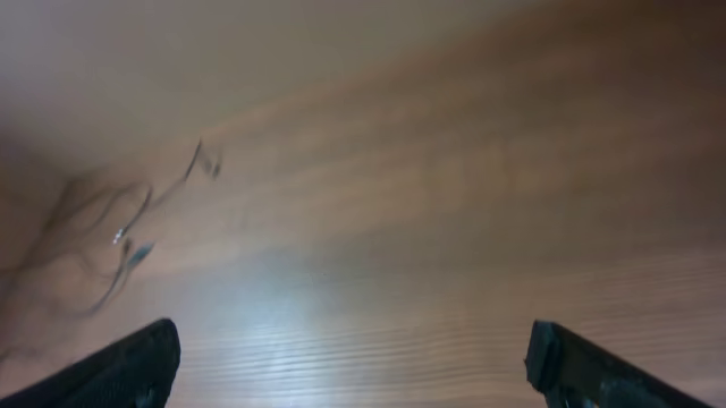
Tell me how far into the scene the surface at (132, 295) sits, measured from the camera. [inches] 26.2 inches
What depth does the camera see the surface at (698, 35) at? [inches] 19.6 inches
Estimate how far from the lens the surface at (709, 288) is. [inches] 13.8 inches
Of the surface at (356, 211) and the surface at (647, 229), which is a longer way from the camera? the surface at (356, 211)
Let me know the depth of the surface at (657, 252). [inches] 15.1 inches
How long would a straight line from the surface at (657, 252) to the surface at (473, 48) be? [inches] 17.4 inches
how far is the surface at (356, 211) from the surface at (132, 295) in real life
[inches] 17.7 inches
